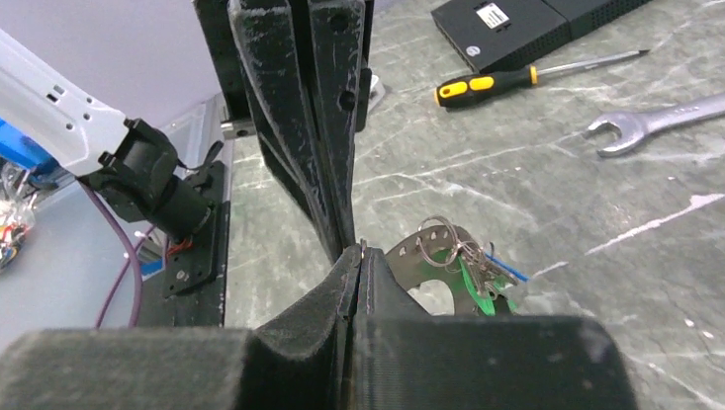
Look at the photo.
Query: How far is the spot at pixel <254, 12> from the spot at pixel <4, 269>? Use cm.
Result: Around 84.4 cm
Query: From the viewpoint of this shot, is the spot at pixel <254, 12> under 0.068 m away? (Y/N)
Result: N
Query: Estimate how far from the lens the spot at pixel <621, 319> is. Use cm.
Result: Around 27.1 cm
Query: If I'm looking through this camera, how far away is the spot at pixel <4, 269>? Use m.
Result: Around 0.751 m
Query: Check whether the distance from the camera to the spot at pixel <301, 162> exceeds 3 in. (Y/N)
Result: Y
